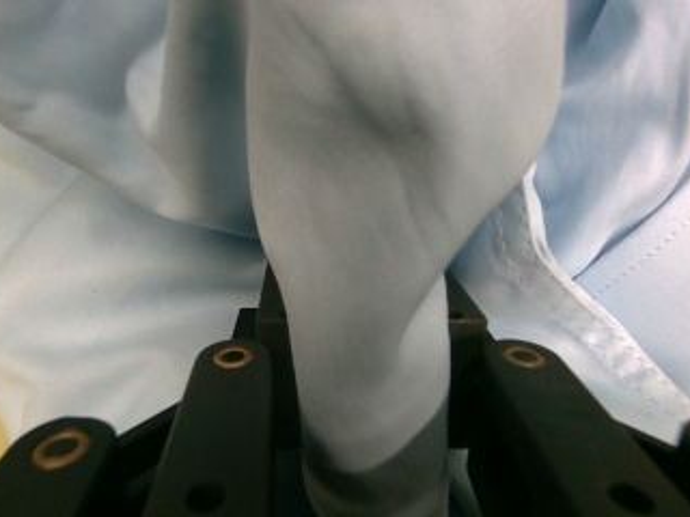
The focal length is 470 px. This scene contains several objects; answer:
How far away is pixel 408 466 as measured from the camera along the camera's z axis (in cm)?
7.3

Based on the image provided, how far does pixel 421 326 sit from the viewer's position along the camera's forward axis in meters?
0.071

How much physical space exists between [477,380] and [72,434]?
0.061m

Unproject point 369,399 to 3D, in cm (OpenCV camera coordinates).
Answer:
(0.4, 2.1, 7.1)

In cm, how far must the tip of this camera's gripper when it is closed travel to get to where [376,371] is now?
4.5

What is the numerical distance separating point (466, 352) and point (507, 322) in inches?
1.13

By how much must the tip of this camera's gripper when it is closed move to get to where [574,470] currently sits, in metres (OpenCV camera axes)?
(0.026, 0.016, -0.060)

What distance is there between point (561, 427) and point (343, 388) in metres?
0.029

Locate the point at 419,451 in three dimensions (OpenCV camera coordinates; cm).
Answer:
(1.1, 3.0, 7.4)

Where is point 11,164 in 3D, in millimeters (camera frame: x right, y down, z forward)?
(-70, -20, 92)

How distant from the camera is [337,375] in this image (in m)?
0.071

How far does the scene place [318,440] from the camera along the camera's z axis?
0.242 ft

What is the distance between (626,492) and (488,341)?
0.031m

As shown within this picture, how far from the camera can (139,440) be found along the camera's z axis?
6.5 centimetres

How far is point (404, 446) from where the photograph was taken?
7.3 centimetres

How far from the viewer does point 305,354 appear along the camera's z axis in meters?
0.071

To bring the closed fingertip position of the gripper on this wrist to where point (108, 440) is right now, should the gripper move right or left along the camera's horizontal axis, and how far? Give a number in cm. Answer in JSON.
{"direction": "left", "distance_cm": 2.9}

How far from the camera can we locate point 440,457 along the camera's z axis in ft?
0.251

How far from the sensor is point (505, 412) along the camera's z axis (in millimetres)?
67

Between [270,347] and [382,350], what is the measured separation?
0.78 inches

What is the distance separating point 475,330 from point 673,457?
0.098ft
